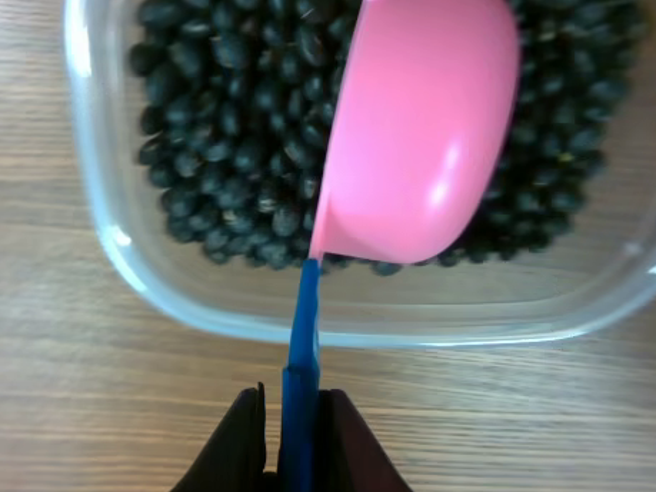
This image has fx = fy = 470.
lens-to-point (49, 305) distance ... 21.2 cm
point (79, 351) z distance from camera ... 22.5 cm
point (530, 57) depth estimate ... 13.7 cm
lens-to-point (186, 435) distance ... 25.4 cm
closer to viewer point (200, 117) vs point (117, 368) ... point (200, 117)
